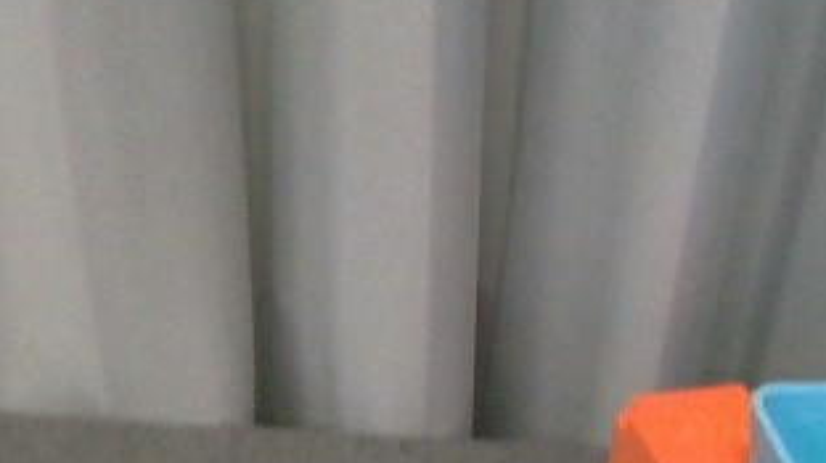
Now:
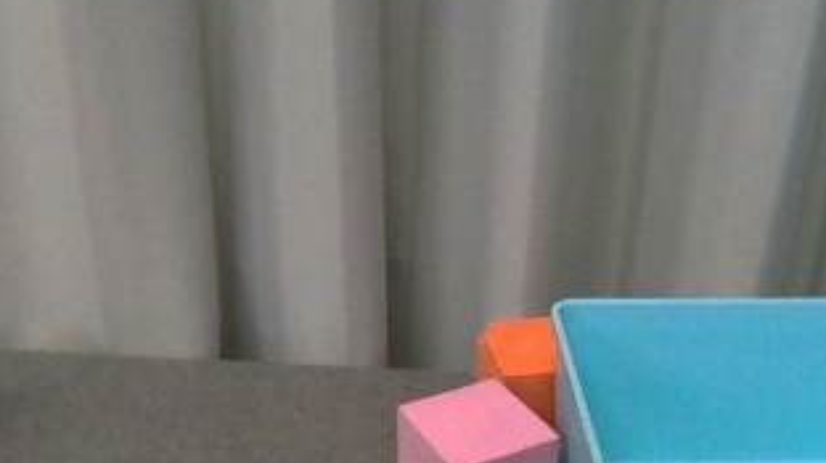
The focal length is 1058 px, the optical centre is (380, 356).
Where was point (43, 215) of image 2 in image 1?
[25, 243]
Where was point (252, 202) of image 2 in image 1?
[303, 226]
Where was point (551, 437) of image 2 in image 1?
out of view
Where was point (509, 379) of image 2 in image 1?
out of view
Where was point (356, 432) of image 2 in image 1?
out of view
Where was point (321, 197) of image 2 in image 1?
[401, 223]
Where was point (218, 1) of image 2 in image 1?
out of view
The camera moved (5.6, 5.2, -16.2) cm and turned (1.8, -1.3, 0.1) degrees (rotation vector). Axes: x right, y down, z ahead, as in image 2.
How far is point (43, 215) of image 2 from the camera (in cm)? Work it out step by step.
Match in image 1: (25, 243)
Lens distortion: small
With the camera's turn undone = (25, 243) rotated by (-1.8, 1.3, -0.1) degrees = (52, 278)
Parallax in y = 278 − 215 = 63 px
Pixels from centre = 278 − 356 = -78 px
Depth = (focal length × move down − pixels from centre × move ahead) / parallax = (1058 × 5.2 − (-78) × (-16.2)) / 63 = (5501.6 − 1263.6) / 63 = 4238 / 63 = 67.3 cm
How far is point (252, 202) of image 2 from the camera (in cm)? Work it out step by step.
Match in image 1: (303, 226)
Lens distortion: small
With the camera's turn undone = (303, 226) rotated by (-1.8, 1.3, -0.1) degrees = (327, 260)
Parallax in x = 327 − 252 = 75 px
Pixels from centre = 327 − 380 = -53 px
Depth = (focal length × move right − pixels from centre × move ahead) / parallax = (1058 × 5.6 − (-53) × (-16.2)) / 75 = (5924.8 − 858.6) / 75 = 5066.2 / 75 = 67.5 cm
